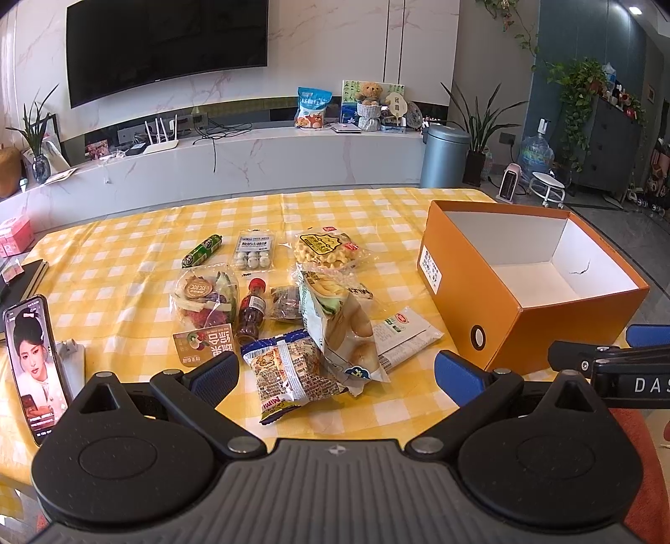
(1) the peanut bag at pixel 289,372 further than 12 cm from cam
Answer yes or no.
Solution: Yes
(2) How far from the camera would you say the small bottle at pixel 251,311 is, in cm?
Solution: 35.0
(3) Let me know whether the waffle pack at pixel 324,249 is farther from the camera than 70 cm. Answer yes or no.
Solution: No
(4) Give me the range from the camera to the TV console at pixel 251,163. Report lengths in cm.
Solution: 149.9
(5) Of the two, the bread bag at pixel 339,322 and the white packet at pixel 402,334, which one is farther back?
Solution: white packet
